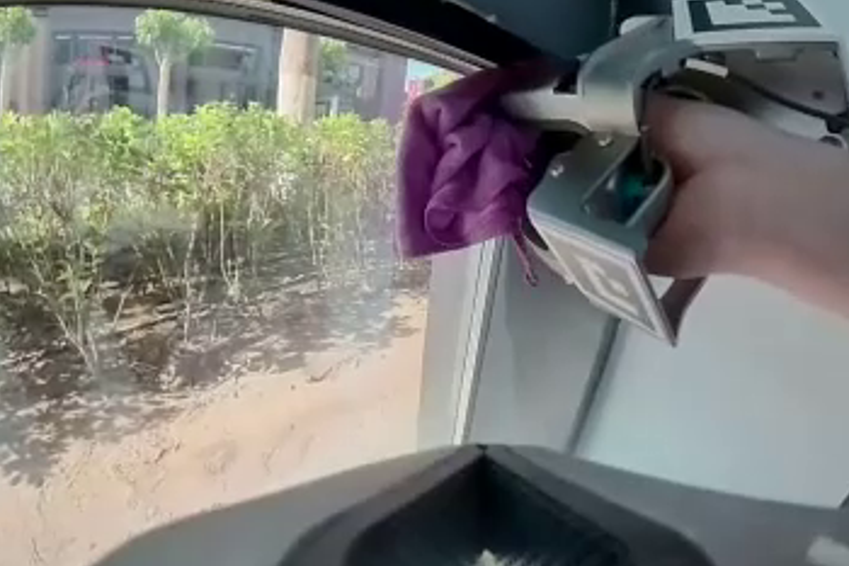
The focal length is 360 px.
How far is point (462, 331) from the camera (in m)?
0.380
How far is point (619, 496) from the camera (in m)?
0.071
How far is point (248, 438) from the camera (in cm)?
72.3
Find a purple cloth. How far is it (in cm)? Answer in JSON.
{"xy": [469, 171], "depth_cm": 20.4}
